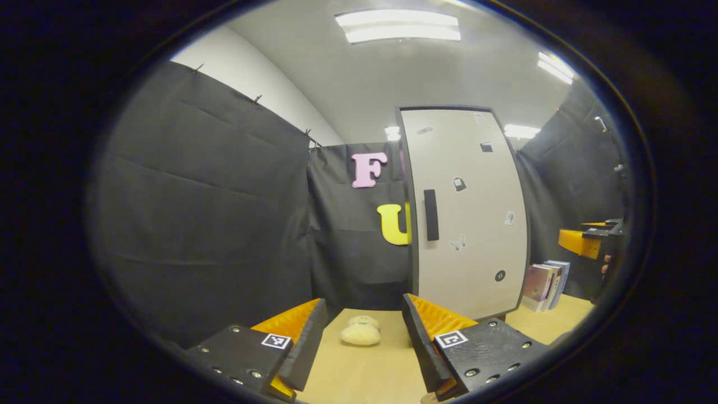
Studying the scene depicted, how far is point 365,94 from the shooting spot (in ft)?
7.063

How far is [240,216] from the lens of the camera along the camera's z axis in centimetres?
77.0

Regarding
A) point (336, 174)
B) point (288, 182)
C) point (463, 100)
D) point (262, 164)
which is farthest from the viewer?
point (463, 100)

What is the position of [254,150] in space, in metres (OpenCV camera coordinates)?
(-0.623, -0.363, 0.903)

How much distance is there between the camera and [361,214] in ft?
4.182

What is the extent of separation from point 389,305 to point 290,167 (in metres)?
1.295

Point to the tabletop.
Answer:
(365,376)

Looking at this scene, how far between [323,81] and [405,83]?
3.626ft

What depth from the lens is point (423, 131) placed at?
1.847 feet

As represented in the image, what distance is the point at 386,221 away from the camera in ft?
4.091

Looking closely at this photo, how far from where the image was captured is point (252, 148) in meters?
0.883

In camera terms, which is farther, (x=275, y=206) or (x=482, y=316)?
(x=275, y=206)

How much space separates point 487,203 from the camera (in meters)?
0.472

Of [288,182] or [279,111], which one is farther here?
[279,111]

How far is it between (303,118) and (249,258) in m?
2.042

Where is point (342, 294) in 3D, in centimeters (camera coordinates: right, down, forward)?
(-10.7, 69.9, 107.2)

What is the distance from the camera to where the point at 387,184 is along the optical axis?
1.370m

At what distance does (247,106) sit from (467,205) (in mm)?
1302
